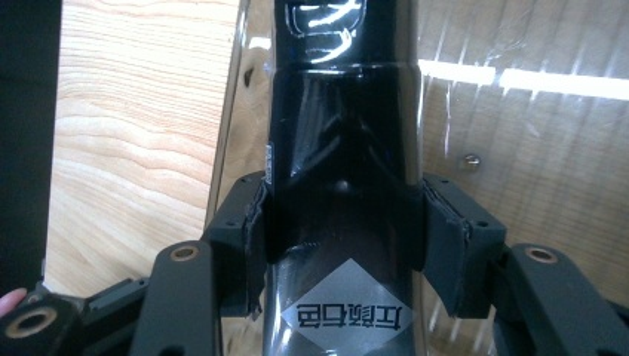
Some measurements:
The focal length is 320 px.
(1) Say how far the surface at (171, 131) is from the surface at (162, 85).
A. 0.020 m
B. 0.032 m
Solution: B. 0.032 m
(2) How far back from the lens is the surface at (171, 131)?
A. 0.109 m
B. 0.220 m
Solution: B. 0.220 m
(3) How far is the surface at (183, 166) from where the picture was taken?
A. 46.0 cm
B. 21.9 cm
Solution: B. 21.9 cm
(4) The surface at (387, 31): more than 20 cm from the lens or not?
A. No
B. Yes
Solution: A. No
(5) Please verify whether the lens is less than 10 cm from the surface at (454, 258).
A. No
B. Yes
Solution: B. Yes
